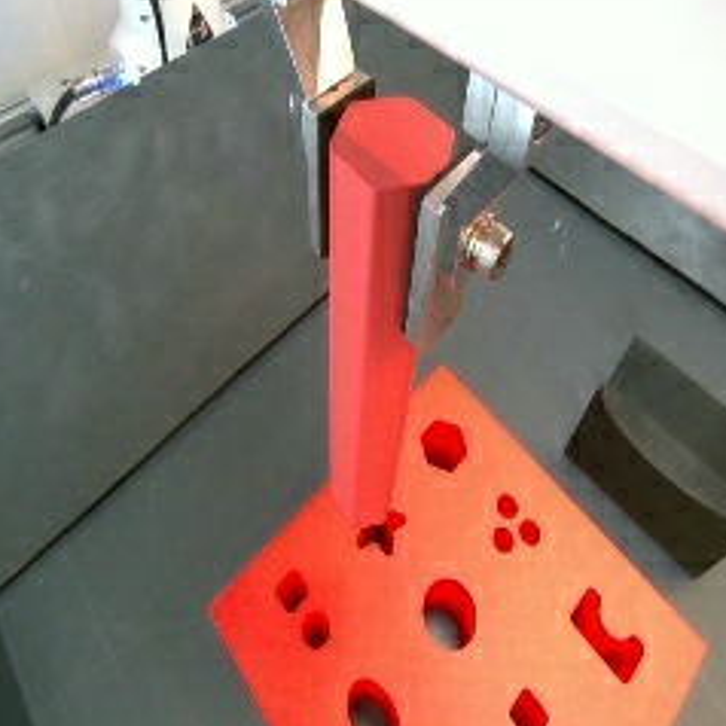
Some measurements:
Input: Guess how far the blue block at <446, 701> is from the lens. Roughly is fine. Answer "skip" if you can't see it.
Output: skip
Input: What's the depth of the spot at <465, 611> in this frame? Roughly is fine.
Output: roughly 13 inches
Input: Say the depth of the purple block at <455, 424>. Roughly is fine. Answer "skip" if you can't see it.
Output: skip
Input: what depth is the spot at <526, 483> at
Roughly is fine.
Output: roughly 14 inches
